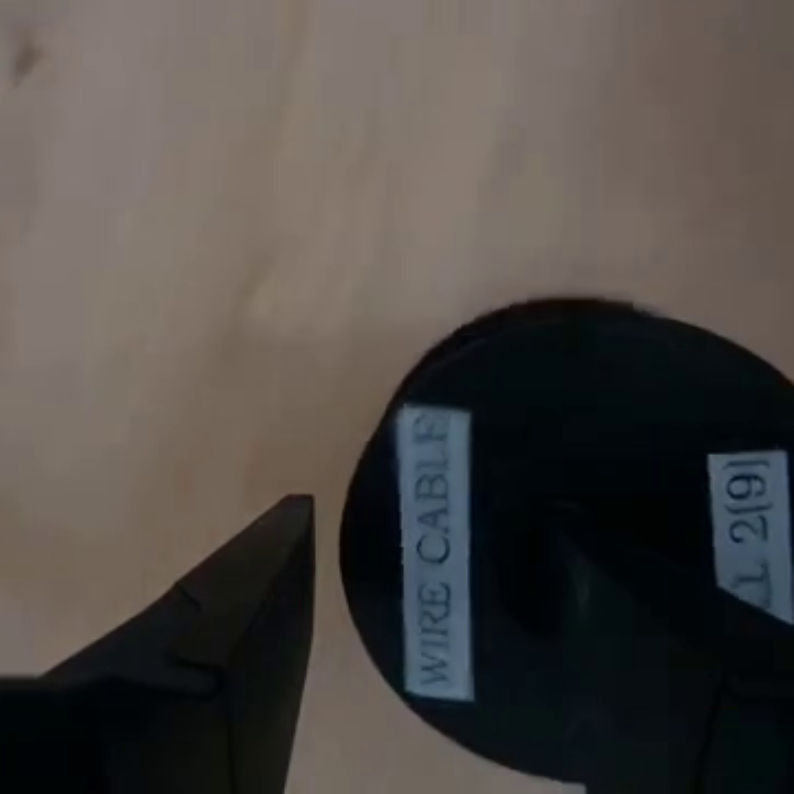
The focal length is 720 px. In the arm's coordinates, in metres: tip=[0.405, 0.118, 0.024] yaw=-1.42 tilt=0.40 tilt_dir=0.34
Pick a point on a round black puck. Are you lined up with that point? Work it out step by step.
Round black puck: pixel (596, 530)
Spot straight below the gripper: (421, 527)
Gap right in the picture ≈ 0.022 m
Gap up in the picture ≈ 0.002 m
Picture right, in the arm's axes = (cos(yaw), sin(yaw)) = (cos(-1.42), sin(-1.42)) = (0.150, -0.989)
Picture up, in the arm's axes = (-sin(yaw), cos(yaw)) = (0.989, 0.150)
Move = gap right × picture right + gap up × picture up = 0.022 × (0.150, -0.989) + 0.002 × (0.989, 0.150) = (0.005, -0.021) m
Target = tip + move = (0.405, 0.118) + (0.005, -0.021) = (0.410, 0.097) m
Distance to move = √(0.005² + (-0.021)²) = 0.022 m
Lined up (within 0.02 m)? 0.022 ≥ 0.02, so no
